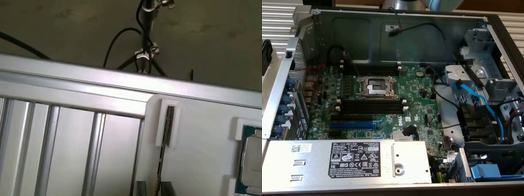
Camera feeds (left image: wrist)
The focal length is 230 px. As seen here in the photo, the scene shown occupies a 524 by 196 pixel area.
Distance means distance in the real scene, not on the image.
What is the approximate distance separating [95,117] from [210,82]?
3.103ft

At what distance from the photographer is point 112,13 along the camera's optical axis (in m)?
1.11

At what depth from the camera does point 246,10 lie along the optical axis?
110.2 centimetres

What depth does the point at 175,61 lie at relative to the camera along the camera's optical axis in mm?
1071

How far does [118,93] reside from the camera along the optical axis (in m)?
0.20

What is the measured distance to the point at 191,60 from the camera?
1070mm

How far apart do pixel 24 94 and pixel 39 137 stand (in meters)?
0.04

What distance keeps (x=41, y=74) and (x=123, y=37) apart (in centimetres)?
93.3

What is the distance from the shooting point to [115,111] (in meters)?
0.20

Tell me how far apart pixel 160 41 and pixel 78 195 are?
97.6 centimetres

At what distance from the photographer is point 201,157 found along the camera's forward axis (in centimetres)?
18.3

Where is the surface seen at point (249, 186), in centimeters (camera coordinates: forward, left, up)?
(16.9, -9.0, -6.8)

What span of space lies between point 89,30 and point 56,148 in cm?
98.7

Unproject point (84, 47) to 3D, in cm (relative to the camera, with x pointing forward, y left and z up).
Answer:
(109.0, 22.2, 23.7)

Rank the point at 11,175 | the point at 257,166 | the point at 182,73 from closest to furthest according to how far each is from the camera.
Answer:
1. the point at 257,166
2. the point at 11,175
3. the point at 182,73

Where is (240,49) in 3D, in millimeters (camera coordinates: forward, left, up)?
(1074, -520, 231)

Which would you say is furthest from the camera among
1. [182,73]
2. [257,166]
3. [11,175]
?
[182,73]

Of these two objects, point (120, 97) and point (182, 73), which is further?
point (182, 73)

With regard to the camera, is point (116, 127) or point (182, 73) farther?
point (182, 73)

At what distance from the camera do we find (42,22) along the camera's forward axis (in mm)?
1109

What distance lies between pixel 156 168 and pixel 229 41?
1055mm

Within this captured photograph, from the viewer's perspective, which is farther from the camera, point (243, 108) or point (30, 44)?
point (30, 44)

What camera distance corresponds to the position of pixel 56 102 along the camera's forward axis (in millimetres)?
197
